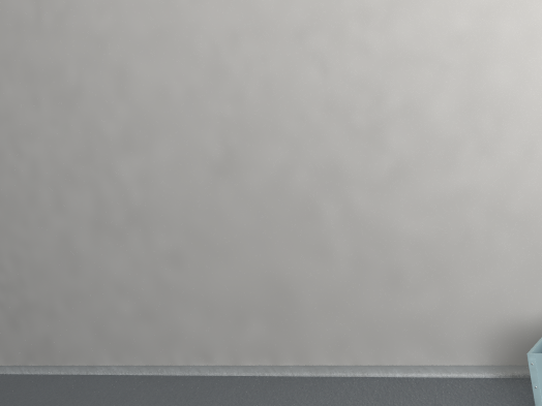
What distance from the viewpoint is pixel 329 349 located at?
313 centimetres

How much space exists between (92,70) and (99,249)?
70cm

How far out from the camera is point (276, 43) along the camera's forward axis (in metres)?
2.98

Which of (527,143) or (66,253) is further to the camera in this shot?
(66,253)

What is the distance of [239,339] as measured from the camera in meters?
3.34

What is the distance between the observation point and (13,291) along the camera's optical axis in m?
3.96

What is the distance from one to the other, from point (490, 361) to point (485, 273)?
282mm

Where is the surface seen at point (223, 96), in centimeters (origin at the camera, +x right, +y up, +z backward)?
(-16, 36, -314)

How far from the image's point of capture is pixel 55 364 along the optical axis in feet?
12.9

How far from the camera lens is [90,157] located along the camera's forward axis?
353cm

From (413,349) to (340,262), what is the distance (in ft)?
1.21

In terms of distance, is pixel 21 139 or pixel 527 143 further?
pixel 21 139

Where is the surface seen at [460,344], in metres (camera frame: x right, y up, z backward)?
(0.59, -0.44, -2.86)

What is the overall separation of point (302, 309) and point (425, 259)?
1.67 feet

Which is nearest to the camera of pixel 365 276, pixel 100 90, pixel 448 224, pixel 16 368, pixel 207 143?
pixel 448 224

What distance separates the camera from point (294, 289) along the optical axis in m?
3.16

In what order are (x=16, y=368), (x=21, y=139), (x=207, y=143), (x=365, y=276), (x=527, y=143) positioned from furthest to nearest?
1. (x=16, y=368)
2. (x=21, y=139)
3. (x=207, y=143)
4. (x=365, y=276)
5. (x=527, y=143)

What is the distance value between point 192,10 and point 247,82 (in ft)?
1.02

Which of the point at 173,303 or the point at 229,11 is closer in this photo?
the point at 229,11

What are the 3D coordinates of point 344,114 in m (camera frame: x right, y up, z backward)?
(0.23, 0.28, -2.91)

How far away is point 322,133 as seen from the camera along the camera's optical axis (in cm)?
296

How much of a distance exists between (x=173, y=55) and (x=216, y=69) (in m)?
0.19

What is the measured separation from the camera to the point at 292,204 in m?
3.08
